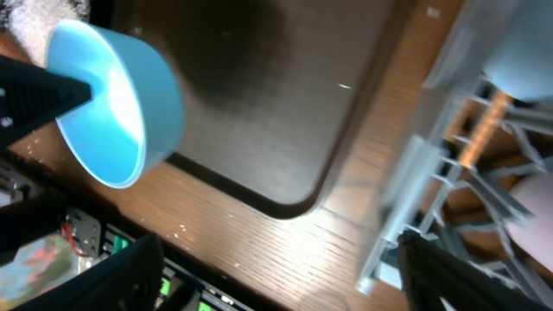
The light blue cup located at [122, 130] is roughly 4.5 in across.
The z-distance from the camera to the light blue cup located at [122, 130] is 10.1 in.
